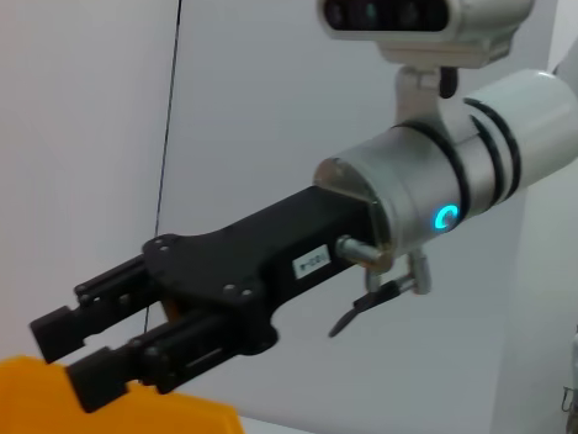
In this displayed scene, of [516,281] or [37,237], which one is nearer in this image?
[37,237]

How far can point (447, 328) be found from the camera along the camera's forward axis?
804 mm

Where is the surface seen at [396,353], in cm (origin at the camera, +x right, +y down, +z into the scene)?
(11.5, 14.7, 81.4)

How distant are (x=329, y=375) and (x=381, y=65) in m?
0.340

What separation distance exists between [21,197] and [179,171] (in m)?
0.265

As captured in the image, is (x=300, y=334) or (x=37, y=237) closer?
(x=37, y=237)

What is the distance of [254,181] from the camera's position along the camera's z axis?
2.765ft

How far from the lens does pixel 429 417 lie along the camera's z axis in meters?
0.808

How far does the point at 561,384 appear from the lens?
98.98 inches

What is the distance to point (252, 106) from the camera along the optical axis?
841 mm

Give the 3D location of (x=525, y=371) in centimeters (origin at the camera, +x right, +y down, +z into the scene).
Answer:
(78.2, 51.5, 254.5)

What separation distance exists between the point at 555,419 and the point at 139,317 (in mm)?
2039

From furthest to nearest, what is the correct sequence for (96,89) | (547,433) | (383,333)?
(547,433), (383,333), (96,89)

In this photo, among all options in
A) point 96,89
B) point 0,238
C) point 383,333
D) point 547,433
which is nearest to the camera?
point 0,238

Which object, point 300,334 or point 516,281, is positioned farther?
point 516,281

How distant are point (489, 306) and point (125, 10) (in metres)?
0.477

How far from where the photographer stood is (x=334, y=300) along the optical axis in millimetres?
827

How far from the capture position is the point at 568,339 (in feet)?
8.226

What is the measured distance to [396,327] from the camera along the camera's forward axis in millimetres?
814

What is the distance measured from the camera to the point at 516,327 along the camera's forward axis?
2.550m

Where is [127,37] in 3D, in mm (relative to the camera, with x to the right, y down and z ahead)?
(-162, -180, 754)

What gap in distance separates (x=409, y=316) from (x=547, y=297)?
1.862 meters

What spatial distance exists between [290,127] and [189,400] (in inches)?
15.52
